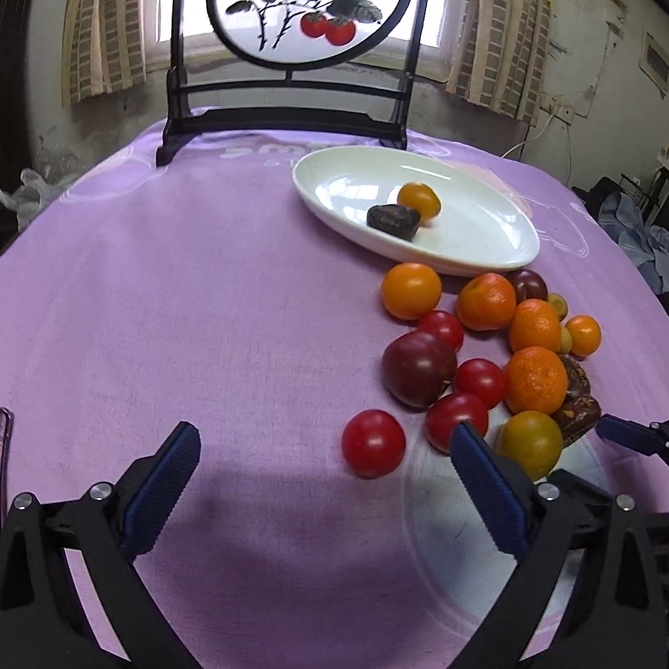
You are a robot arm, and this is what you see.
If pixel rows were numbered from the bottom of the photo upward, which of the dark round fruit at (419, 365) or the dark wrinkled fruit at (399, 222) would sit on a lower-numbered row?
Answer: the dark round fruit
With equal real widths, which would appear wider in the image: the dark wrinkled fruit at (399, 222) or the red cherry tomato at (373, 440)?
Answer: the red cherry tomato
If you index the photo as a matrix with rows counted from the top, does the dark wrinkled fruit at (399, 222) sit in a later row than the dark round fruit at (419, 365)?
Answer: no
Compared with the red cherry tomato at (373, 440), does the dark wrinkled fruit at (399, 222) need the focus ring turned more toward minimum focus?
Answer: no
